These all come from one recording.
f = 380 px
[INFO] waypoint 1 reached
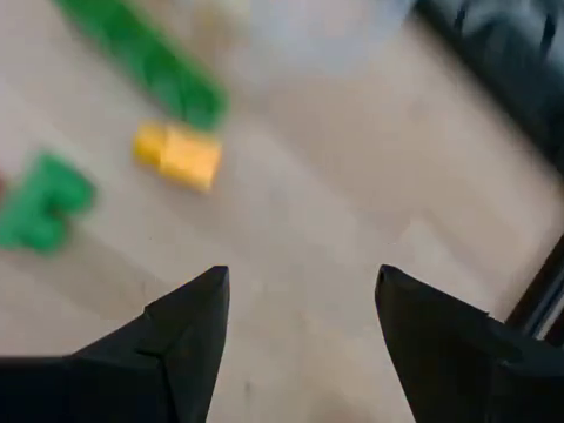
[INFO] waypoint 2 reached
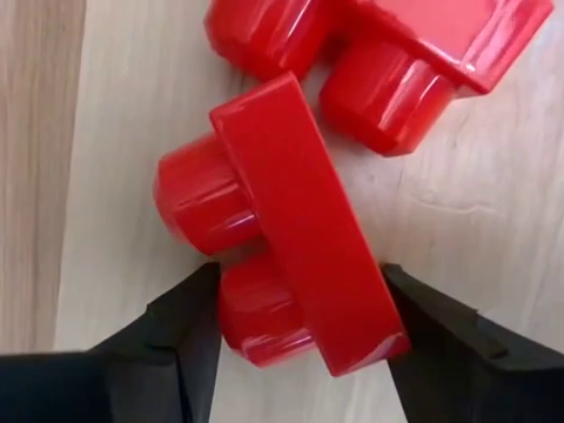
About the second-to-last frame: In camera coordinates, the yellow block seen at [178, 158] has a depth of 26.9 cm.
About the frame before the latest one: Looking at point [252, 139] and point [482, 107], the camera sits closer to point [252, 139].
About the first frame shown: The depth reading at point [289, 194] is 31.4 cm.
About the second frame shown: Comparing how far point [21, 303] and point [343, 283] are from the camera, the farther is point [21, 303].
